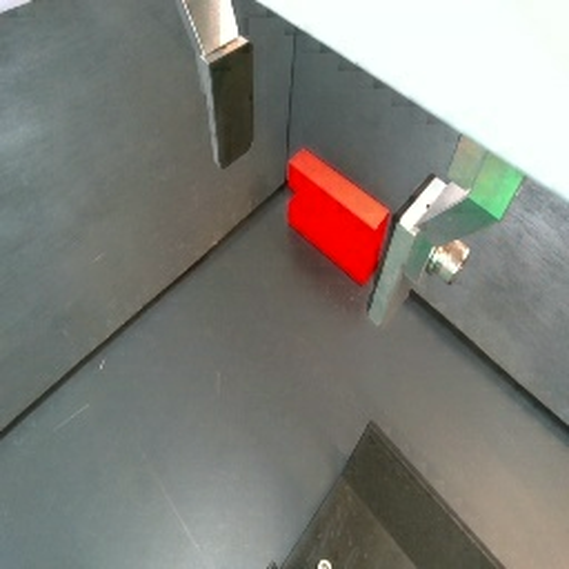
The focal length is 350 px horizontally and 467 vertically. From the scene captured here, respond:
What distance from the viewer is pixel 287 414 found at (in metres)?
0.290

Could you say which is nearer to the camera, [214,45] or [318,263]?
[214,45]

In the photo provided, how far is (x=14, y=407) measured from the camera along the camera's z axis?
28.2 centimetres

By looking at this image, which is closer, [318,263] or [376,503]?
[376,503]

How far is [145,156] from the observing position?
325mm

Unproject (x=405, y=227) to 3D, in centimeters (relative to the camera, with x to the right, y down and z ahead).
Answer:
(3.9, -1.4, 10.6)

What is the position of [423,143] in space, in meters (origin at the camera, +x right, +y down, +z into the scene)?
(0.139, -0.103, 0.331)

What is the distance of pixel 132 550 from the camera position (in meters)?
0.246

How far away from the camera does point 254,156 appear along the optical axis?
0.383 m

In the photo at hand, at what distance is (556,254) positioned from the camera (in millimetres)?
278

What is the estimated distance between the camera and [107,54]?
0.304 m

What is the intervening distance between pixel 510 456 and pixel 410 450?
3.09 inches

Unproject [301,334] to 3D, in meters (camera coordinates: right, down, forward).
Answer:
(0.022, 0.033, 0.325)

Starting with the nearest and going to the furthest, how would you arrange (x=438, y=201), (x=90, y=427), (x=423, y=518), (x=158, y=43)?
1. (x=438, y=201)
2. (x=423, y=518)
3. (x=90, y=427)
4. (x=158, y=43)

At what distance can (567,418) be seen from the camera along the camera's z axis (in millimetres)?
274

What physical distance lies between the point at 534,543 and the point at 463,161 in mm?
258

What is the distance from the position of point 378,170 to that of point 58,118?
11.54 inches

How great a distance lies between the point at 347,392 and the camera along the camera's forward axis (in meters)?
0.299

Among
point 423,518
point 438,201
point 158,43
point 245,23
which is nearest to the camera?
point 438,201

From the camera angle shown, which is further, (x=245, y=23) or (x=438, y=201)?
(x=245, y=23)

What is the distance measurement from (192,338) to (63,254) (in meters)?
0.122

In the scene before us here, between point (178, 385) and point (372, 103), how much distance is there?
0.921ft

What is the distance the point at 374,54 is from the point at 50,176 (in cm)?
30.0
